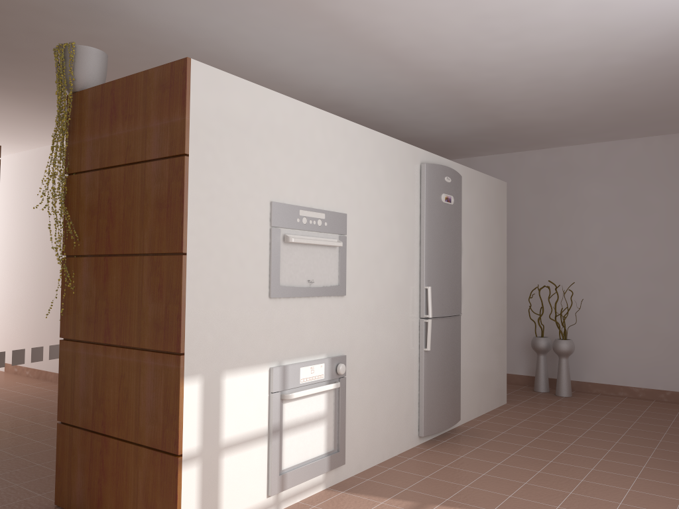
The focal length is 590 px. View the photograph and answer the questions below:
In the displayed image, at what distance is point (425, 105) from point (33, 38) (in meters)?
2.78

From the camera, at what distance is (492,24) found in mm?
3200

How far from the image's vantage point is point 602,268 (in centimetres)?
584

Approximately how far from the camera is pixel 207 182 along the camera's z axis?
246 cm

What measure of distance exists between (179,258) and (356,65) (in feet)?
6.83

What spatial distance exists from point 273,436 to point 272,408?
130 mm

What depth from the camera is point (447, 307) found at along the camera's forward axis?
13.6 ft

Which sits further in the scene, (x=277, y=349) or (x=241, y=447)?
(x=277, y=349)

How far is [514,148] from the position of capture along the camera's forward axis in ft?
20.3

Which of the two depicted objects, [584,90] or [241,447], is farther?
[584,90]

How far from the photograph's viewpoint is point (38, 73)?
4.05 metres

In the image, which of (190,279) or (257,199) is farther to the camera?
(257,199)

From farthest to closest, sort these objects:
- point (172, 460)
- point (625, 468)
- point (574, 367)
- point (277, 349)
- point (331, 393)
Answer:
point (574, 367) → point (625, 468) → point (331, 393) → point (277, 349) → point (172, 460)

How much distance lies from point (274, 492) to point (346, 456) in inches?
24.2

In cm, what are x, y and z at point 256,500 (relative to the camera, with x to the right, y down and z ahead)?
(-38, 112, 267)

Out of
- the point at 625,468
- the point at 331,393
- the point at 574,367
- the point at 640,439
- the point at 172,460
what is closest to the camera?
the point at 172,460

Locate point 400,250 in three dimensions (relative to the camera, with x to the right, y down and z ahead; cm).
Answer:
(39, -3, 377)

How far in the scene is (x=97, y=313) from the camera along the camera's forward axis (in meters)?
2.68

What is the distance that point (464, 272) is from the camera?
4.58 metres

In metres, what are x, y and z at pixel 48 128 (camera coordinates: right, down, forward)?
(-2.76, -1.20, 5.58)

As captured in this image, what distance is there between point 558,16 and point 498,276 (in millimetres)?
2548

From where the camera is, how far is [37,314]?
20.7ft

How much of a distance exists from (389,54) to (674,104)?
2501 millimetres
